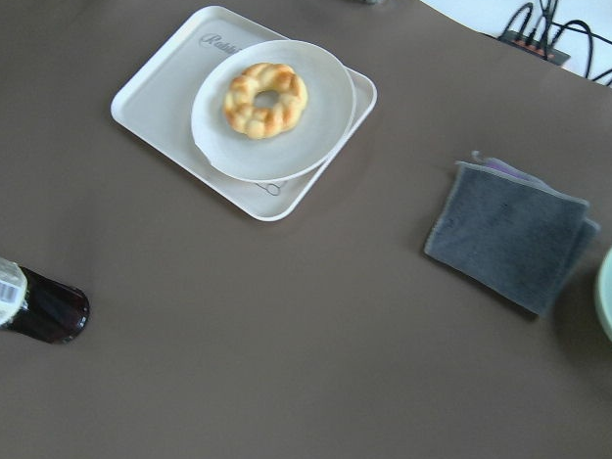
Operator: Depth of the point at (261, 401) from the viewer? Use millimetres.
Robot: 434
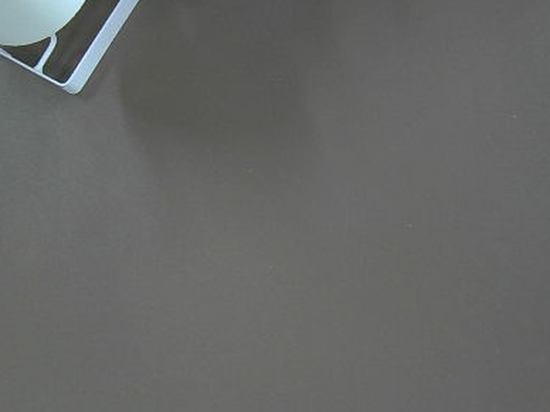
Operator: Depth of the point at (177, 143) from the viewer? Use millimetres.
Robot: 410
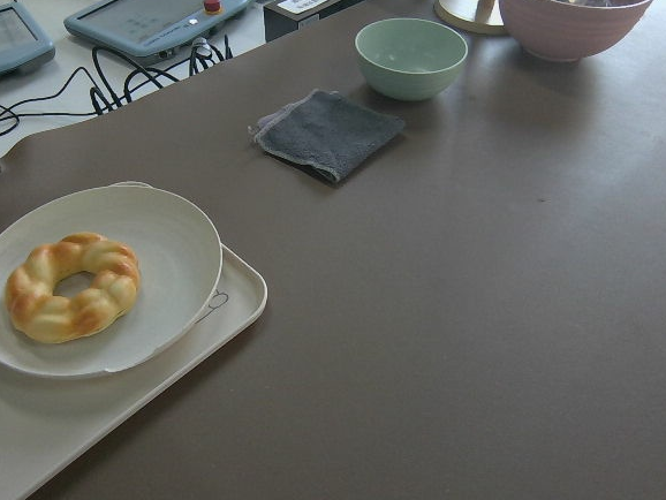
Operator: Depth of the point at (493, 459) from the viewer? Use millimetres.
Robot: 365
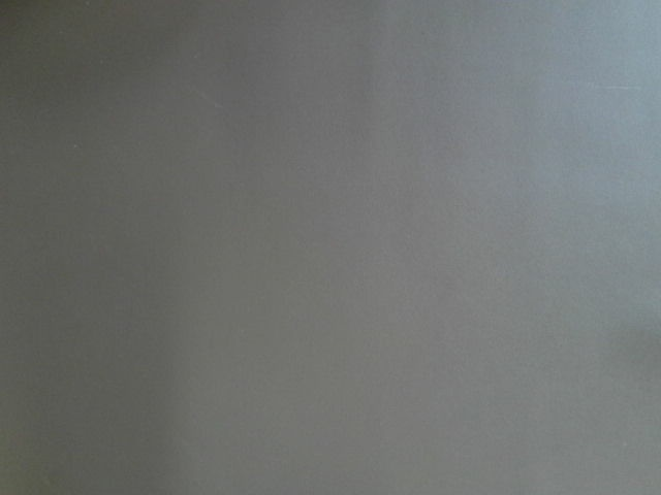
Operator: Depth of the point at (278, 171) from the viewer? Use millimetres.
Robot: 305
